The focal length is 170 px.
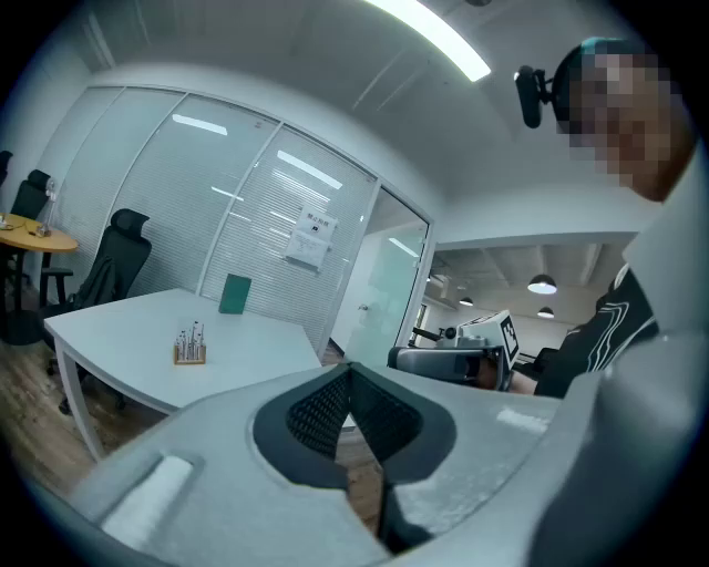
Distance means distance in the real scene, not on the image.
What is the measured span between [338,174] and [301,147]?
17.09 inches

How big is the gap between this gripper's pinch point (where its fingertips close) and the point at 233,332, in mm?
883

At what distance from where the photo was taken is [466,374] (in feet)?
0.425

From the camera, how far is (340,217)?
1.495 meters

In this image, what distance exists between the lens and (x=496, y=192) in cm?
166.5

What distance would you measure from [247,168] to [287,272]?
95.0cm

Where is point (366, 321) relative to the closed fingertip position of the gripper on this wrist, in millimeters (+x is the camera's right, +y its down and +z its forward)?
(177, 502, 2139)

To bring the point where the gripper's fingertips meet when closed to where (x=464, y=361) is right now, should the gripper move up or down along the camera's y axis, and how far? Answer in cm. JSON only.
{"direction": "down", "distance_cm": 2.3}

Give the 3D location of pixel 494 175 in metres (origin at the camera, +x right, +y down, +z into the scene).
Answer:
(2.065, -1.544, 1.752)

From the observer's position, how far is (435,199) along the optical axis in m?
2.139

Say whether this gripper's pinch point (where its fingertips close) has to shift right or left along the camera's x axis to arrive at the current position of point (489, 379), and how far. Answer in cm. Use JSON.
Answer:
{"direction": "right", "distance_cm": 14.2}

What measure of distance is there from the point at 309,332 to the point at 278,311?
326 mm

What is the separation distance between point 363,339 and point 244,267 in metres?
1.697

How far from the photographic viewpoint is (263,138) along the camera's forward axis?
1.119m

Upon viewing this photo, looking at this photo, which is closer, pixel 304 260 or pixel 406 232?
pixel 304 260

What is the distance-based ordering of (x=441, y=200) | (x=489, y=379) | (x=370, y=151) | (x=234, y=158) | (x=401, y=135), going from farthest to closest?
(x=441, y=200), (x=401, y=135), (x=370, y=151), (x=234, y=158), (x=489, y=379)

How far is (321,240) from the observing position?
1415 mm

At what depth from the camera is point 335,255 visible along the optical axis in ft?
4.881

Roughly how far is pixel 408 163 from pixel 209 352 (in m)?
2.627

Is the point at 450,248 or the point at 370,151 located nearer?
the point at 370,151

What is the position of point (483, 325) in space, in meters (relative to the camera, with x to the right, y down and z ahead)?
(0.165, 0.055, 0.176)

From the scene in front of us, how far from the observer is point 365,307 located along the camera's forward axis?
225.2 centimetres

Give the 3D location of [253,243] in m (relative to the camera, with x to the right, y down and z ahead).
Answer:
(-0.771, -0.297, 1.172)

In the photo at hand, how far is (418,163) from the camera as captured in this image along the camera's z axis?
1.968m

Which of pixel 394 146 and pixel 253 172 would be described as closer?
pixel 253 172

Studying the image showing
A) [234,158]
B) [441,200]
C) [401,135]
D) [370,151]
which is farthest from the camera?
[441,200]

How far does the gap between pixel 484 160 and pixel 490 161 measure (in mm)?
82
